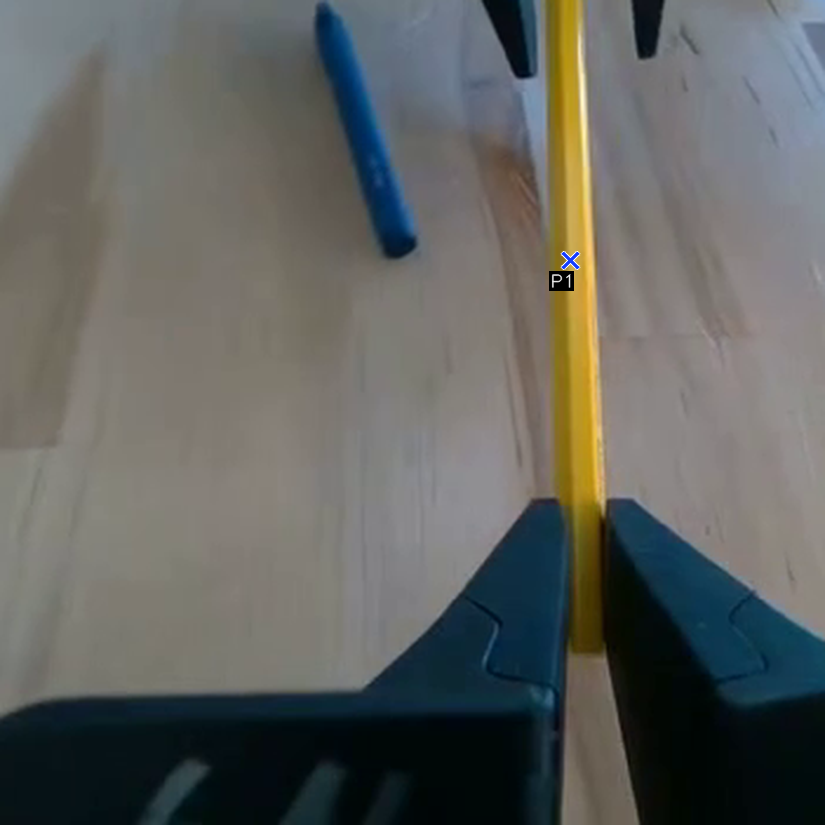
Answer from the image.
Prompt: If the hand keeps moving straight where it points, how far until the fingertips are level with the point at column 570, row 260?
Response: Approx. 2.2 cm

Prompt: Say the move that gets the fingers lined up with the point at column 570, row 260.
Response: Left by 0.3 cm, then up by 3.5 cm

